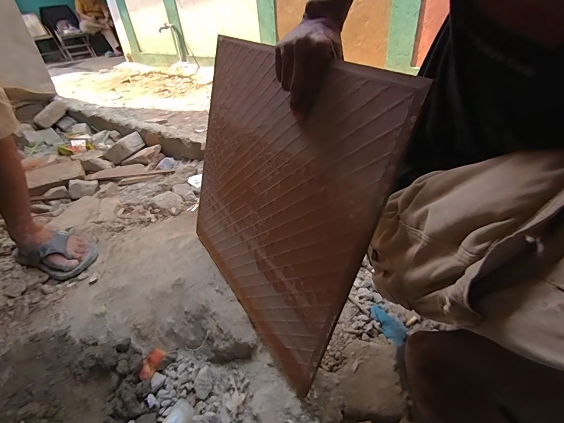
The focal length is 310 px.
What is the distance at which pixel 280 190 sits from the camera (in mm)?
486

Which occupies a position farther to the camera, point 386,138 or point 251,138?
point 251,138

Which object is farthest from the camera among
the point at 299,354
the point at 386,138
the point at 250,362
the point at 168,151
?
the point at 168,151

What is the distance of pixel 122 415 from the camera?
1.691 feet

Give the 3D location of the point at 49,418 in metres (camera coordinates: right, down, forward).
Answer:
(-0.380, 0.338, 0.500)

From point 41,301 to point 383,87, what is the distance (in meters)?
0.826

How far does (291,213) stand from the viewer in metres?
0.465

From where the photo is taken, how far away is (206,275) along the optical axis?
0.692 meters

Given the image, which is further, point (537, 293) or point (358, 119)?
point (358, 119)

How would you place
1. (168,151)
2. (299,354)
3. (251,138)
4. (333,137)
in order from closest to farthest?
(333,137) < (299,354) < (251,138) < (168,151)

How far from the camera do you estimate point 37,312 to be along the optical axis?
0.671 metres

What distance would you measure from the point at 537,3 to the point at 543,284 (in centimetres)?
16.2

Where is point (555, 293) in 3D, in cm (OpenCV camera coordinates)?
(15.4, 4.6, 17.3)

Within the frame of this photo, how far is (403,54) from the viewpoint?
7.469 feet

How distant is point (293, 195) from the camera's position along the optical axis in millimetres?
458

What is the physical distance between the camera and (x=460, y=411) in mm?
375

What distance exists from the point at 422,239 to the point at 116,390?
577 millimetres

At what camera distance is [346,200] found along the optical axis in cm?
37.2

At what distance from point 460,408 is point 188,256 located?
23.41 inches

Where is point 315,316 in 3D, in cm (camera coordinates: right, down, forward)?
(4.7, 15.1, 43.9)

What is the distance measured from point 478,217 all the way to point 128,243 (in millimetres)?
824

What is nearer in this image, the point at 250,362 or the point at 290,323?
the point at 290,323

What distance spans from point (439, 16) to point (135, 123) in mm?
2070
